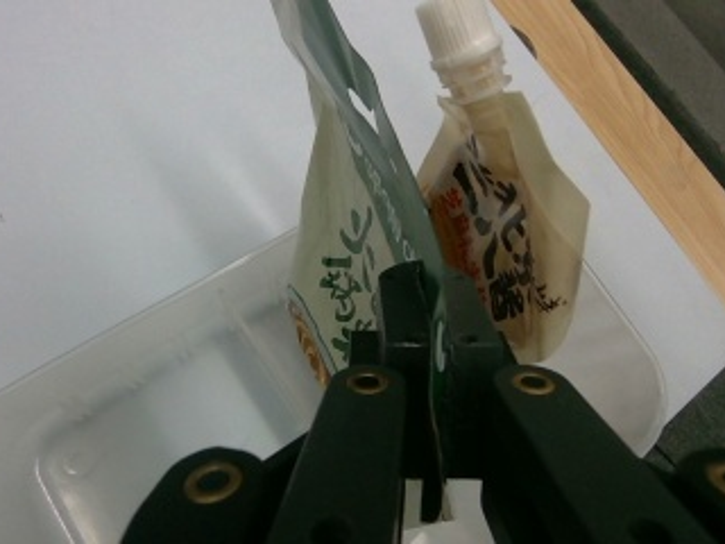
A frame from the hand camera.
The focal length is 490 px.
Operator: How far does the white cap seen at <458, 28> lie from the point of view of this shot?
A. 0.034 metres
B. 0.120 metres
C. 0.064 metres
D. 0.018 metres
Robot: B. 0.120 metres
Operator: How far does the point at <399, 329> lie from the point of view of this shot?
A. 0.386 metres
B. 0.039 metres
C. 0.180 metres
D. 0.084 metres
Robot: D. 0.084 metres
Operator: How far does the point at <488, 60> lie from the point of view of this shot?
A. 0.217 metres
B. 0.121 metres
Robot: B. 0.121 metres
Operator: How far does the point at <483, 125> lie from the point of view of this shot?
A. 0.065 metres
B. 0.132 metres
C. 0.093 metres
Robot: B. 0.132 metres
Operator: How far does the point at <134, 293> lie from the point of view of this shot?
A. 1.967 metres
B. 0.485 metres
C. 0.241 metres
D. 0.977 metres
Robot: C. 0.241 metres
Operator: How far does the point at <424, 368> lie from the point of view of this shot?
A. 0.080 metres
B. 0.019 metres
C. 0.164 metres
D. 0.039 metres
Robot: A. 0.080 metres
